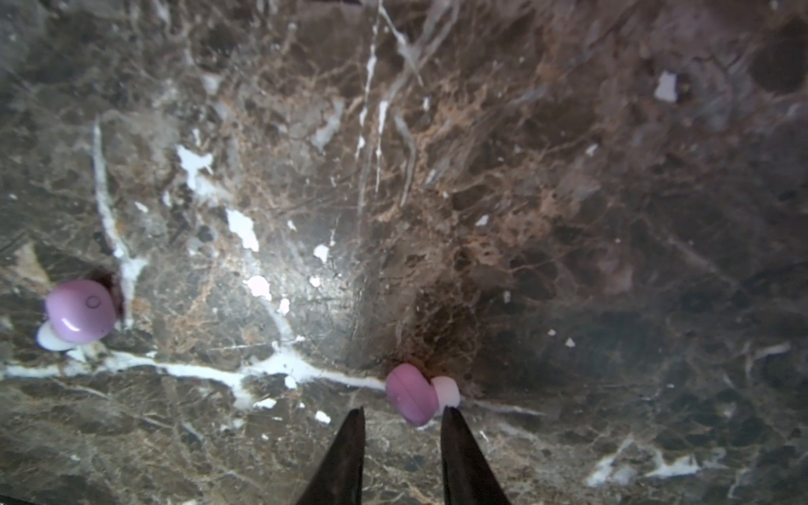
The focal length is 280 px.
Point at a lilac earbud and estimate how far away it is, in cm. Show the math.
Location: (80, 307)
Endpoints: (71, 281), (90, 341)
Apparent size = sqrt((90 - 71)^2 + (341 - 281)^2) = 63 px
Actual size: about 2.1 cm
Distance from the camera = focal length * actual size / apparent size = 280 * 2.1 / 63 = 9.3 cm
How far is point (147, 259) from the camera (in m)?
0.104
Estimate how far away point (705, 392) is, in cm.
10.6
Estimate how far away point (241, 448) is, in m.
0.126
